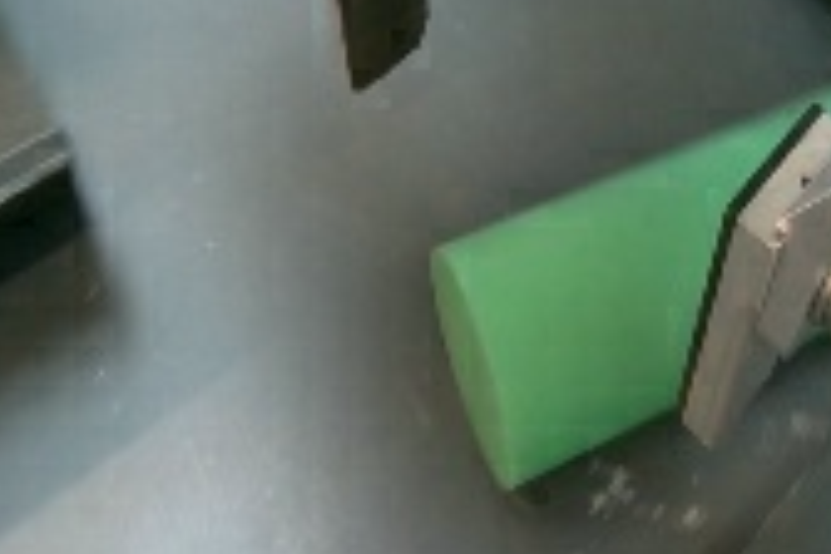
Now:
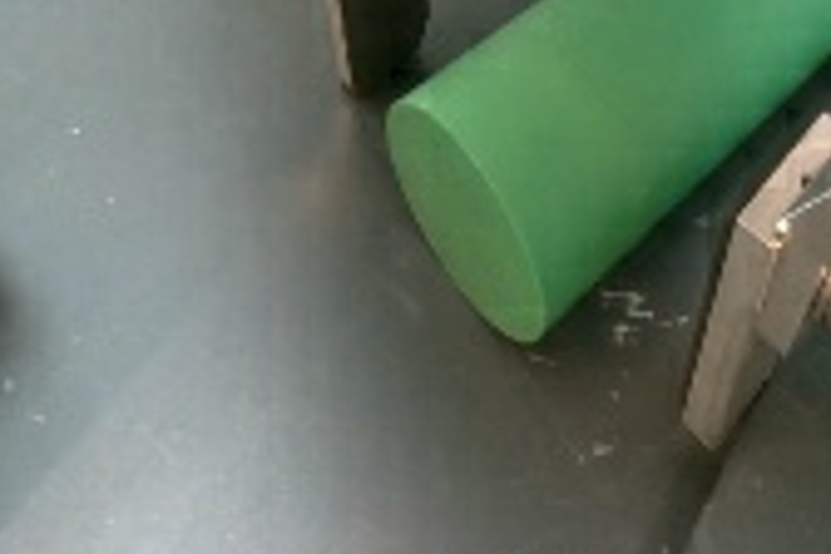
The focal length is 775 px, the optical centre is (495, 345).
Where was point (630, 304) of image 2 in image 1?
[614, 479]
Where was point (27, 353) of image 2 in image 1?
[118, 352]
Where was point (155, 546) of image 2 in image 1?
[175, 545]
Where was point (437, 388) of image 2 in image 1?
[427, 496]
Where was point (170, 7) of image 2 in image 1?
[294, 91]
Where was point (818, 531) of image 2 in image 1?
out of view
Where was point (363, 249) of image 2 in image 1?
[397, 353]
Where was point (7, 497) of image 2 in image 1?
[78, 463]
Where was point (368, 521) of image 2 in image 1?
out of view
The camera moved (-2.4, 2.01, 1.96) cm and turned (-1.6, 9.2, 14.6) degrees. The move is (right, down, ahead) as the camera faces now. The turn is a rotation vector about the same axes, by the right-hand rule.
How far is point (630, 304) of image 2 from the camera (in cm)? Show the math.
In image 1: (614, 479)
Lens distortion: small, but non-square pixels can throw off triangulation
Depth ~ 15.6 cm
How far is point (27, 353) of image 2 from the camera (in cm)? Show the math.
In image 1: (118, 352)
Lens distortion: small
Without the rotation = (118, 352) rotated by (1.6, -9.2, -14.6) degrees = (-35, 451)
Parallax in y = 451 - 353 = 98 px
Pixels from centre = 451 - 345 = 106 px
Depth = (focal length * move down - pixels from centre * move ahead) / parallax = (775 * 2.01 - 106 * 1.96) / 98 = (1557.75 - 207.76) / 98 = 1349.99 / 98 = 13.8 cm
